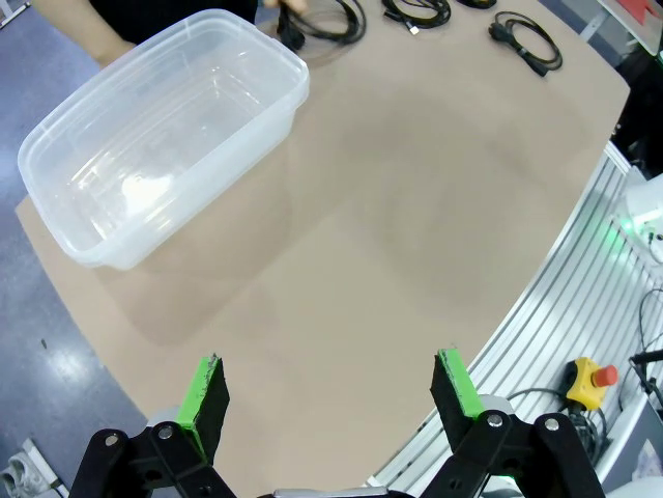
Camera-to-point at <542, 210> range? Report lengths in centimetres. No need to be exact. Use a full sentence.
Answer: The z-distance from the camera to the point at <542, 210> is 52 centimetres.
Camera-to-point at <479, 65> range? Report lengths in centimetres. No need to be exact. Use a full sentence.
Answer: The z-distance from the camera to the point at <479, 65> is 59 centimetres.
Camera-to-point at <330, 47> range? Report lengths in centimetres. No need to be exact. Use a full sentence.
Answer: The z-distance from the camera to the point at <330, 47> is 56 centimetres.
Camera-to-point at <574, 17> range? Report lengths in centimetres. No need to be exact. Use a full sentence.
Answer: The z-distance from the camera to the point at <574, 17> is 226 centimetres.
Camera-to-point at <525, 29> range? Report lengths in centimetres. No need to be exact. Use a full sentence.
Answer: The z-distance from the camera to the point at <525, 29> is 66 centimetres.
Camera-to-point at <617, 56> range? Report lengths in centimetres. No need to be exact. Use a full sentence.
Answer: The z-distance from the camera to the point at <617, 56> is 221 centimetres.
